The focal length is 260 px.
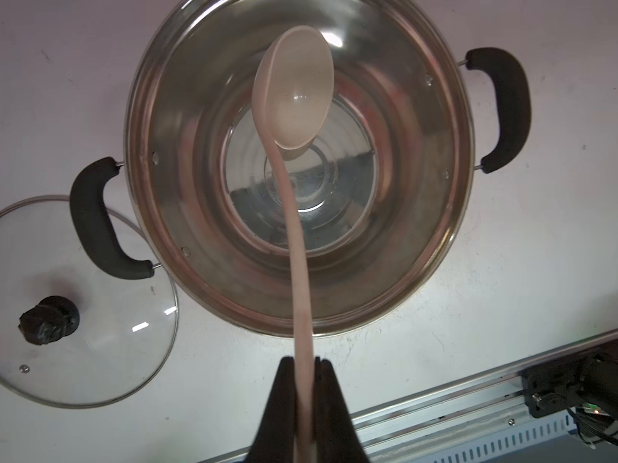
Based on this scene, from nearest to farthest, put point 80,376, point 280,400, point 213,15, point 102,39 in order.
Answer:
point 280,400 < point 213,15 < point 102,39 < point 80,376

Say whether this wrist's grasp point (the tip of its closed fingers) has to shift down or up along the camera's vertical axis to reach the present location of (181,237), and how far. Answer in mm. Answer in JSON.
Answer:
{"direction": "up", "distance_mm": 45}

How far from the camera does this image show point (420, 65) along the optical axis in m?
0.214

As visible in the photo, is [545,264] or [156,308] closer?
[156,308]

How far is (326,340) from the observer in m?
0.350

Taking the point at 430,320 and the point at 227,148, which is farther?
the point at 430,320

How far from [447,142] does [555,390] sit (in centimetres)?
38.0

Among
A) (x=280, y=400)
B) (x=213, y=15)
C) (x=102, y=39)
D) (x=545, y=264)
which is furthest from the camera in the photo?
(x=545, y=264)

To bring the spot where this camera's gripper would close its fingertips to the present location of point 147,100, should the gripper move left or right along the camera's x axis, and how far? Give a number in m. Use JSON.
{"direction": "left", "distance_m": 0.120}

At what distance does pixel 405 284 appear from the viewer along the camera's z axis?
230 millimetres

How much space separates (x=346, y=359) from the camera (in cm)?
35.5

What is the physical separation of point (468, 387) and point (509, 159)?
1.030 feet

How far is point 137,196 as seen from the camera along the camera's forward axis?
0.191 meters

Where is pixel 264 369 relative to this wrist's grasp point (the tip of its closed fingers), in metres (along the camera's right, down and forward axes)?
(-0.059, 0.123, 0.252)

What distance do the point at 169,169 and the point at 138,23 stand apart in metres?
0.180

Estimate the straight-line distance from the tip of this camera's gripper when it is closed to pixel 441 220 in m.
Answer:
0.188

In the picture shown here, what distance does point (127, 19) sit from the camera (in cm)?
27.2

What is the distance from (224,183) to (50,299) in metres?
0.224

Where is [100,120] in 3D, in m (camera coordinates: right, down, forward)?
(-0.232, -0.115, 0.285)

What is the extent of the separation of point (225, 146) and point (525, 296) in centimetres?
43.4

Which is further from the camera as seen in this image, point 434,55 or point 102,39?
point 102,39

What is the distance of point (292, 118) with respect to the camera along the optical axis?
0.757ft

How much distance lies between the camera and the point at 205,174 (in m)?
0.266

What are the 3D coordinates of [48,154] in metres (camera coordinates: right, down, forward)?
(-0.291, -0.080, 0.287)

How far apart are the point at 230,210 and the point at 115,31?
21.3 centimetres

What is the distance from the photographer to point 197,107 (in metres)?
0.227

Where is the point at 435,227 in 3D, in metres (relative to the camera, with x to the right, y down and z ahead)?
(0.114, -0.004, 0.235)
